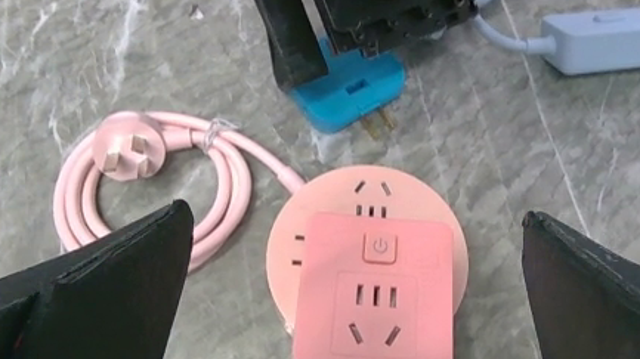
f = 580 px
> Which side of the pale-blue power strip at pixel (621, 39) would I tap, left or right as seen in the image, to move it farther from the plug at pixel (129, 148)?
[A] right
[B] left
B
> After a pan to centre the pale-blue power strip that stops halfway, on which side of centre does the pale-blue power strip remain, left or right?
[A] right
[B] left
A
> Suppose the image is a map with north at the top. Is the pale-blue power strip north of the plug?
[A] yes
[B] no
A
